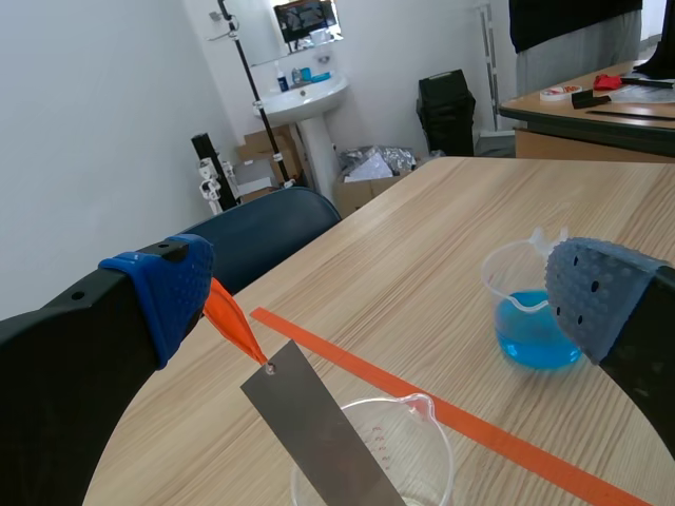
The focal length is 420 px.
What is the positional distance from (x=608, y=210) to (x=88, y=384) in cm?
62.5

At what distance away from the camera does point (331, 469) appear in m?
0.255

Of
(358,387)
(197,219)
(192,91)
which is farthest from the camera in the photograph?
(192,91)

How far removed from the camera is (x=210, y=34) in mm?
2250

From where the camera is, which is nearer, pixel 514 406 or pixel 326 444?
pixel 326 444

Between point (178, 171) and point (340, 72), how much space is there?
3.982 feet

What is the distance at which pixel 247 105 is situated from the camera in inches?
96.34

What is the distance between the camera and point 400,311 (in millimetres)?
479

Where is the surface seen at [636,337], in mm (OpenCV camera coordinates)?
(56, 15, 78)

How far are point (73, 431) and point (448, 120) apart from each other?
8.446 feet

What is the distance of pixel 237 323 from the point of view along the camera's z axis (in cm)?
23.5

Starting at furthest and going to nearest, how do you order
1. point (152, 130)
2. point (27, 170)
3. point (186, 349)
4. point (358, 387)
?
point (152, 130)
point (27, 170)
point (186, 349)
point (358, 387)

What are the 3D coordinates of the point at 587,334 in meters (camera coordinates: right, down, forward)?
(0.054, 0.016, 0.090)

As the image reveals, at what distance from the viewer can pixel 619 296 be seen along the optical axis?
0.080m

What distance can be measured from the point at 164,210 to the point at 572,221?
1486 mm

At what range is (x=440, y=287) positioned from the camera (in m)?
0.498

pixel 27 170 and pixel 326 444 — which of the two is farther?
pixel 27 170

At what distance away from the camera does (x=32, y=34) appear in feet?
3.900

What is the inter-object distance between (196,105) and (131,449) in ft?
6.525

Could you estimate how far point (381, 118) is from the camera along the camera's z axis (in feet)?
8.480

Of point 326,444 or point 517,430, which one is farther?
point 517,430

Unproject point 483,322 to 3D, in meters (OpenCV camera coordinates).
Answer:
(0.147, 0.064, 0.429)

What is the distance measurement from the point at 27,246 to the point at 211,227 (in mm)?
682
